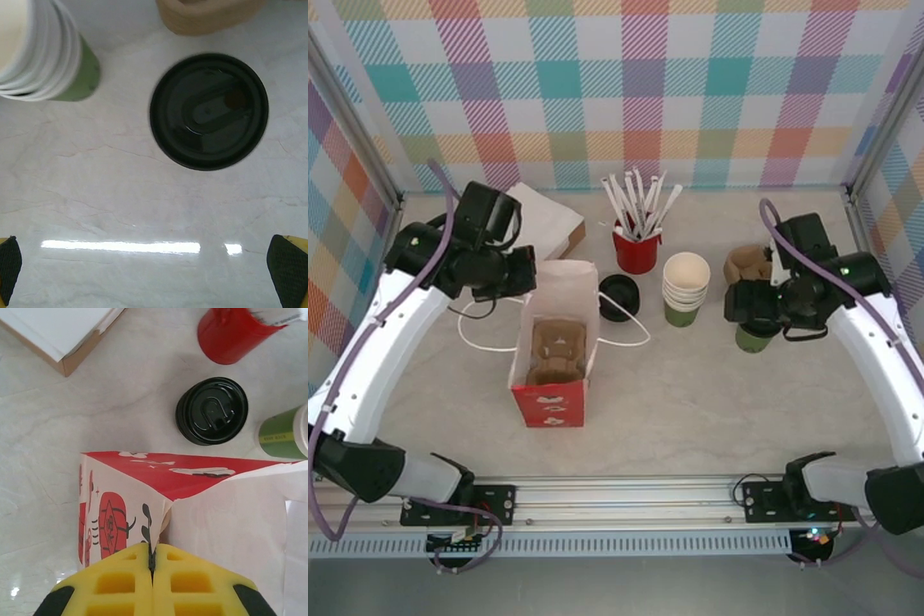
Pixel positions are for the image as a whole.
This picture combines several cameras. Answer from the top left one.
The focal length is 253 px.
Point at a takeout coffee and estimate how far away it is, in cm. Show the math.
Location: (210, 111)
Endpoints: (149, 112), (267, 112)
Size in pixels = 267 - 149 = 118 px
True size ~ 8.6 cm
Depth = focal length * true size / size in pixels = 253 * 8.6 / 118 = 18.4 cm
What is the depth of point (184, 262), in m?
0.31
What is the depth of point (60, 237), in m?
0.34
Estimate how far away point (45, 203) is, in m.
0.34
